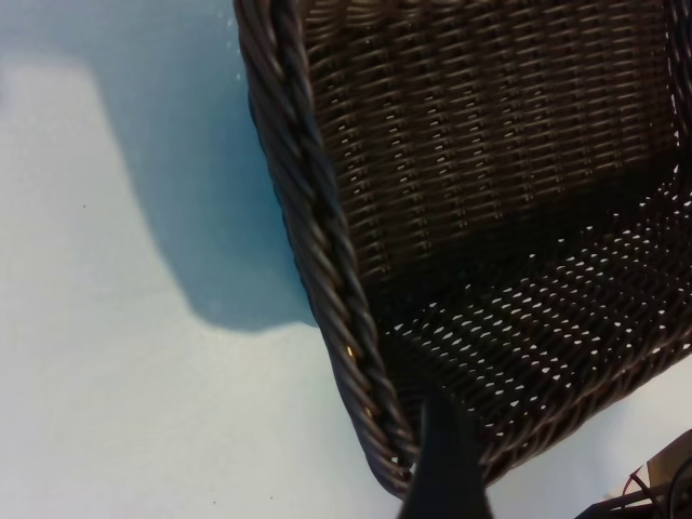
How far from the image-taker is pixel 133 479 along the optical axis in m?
0.21

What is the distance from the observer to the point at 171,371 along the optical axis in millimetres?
211

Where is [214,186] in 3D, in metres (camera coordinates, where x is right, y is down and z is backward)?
(-0.050, -0.021, -0.202)

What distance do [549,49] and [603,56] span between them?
34 millimetres

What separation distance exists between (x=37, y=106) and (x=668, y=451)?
19.24 inches

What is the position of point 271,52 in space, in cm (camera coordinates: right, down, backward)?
(-1.9, -4.6, -13.3)

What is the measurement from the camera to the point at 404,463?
0.17 m

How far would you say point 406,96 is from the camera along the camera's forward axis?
226mm

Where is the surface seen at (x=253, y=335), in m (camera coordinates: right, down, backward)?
(-0.040, 0.036, -0.225)

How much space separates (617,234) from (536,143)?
6.2cm

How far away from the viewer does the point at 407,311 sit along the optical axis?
0.802 feet

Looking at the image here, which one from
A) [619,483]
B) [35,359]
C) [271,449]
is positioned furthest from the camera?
[619,483]

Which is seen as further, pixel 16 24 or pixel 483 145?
pixel 483 145

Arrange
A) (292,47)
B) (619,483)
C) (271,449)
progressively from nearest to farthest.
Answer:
(292,47) → (271,449) → (619,483)

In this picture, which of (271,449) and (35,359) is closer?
(35,359)

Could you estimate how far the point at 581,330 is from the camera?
0.736ft

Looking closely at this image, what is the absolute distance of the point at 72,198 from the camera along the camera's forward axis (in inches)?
7.07

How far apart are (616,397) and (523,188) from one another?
101mm

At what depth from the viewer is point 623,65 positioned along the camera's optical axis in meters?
0.27

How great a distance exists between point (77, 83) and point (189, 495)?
0.532 ft

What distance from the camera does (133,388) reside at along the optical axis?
0.20m

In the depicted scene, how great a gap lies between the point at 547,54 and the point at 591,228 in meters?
0.09

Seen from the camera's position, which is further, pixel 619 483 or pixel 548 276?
pixel 619 483
